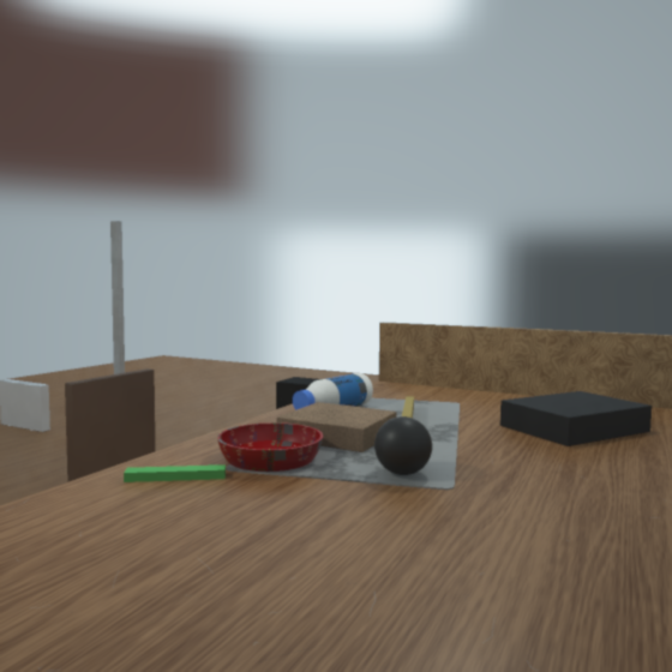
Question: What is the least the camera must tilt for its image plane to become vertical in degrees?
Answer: 5°.

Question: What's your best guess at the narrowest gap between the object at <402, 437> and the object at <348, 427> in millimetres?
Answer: 50 mm.

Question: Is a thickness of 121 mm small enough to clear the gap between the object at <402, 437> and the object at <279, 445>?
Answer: No.

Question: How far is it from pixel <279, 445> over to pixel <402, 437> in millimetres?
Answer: 162 mm.

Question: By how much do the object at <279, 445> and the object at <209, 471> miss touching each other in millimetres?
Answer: 11 mm.

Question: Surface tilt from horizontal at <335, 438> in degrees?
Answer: 90°.

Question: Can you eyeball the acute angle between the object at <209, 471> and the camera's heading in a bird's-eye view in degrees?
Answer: 82°.

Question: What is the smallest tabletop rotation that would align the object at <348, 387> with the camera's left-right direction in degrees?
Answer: 51°.

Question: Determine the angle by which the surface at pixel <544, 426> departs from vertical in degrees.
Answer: 0°.

